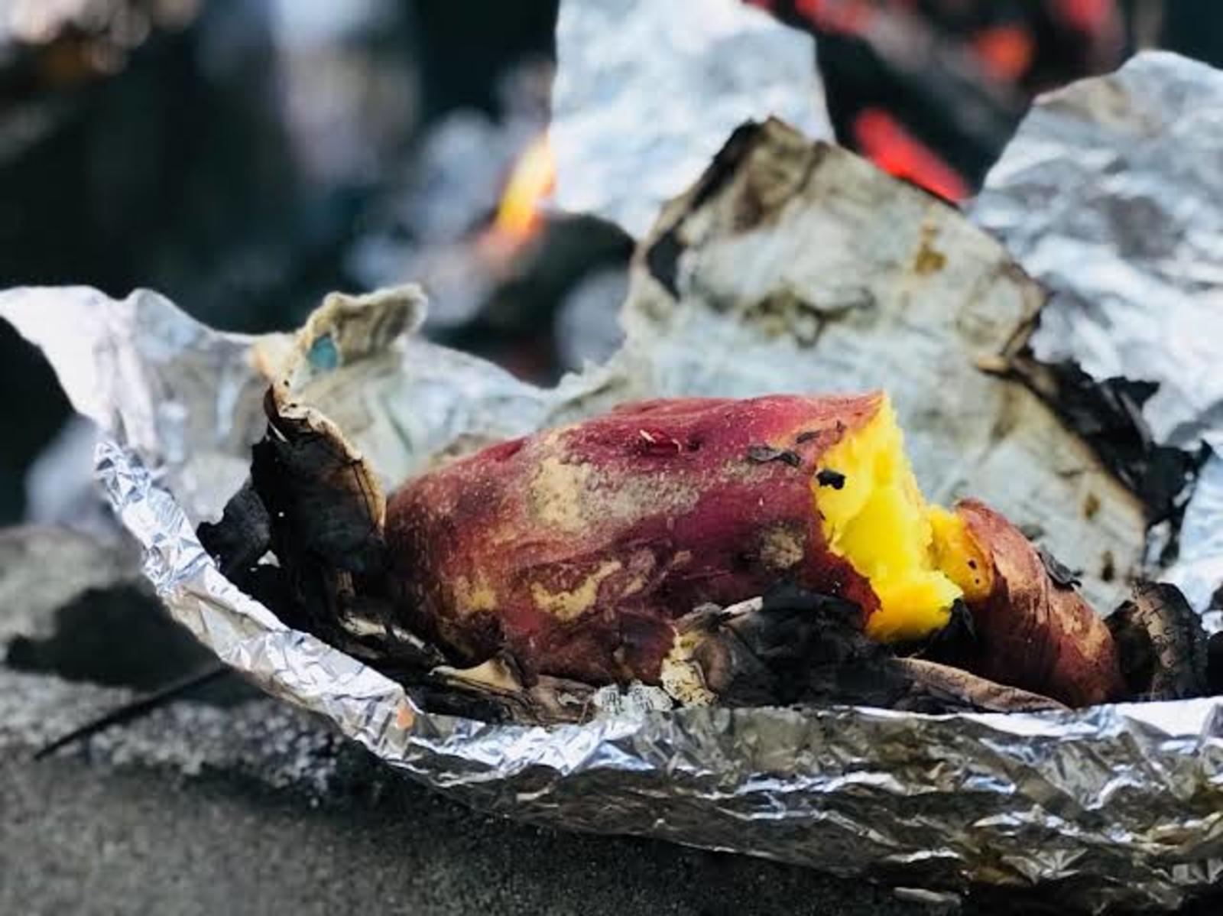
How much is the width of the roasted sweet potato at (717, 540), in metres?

0.063 metres

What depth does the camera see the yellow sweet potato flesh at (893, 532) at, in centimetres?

58.3 centimetres

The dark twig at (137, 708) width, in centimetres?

0.4 centimetres

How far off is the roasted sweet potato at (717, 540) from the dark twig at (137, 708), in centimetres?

20.8 centimetres

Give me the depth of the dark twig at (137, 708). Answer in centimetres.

72.3 centimetres

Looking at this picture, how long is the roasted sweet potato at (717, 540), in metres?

0.148 metres

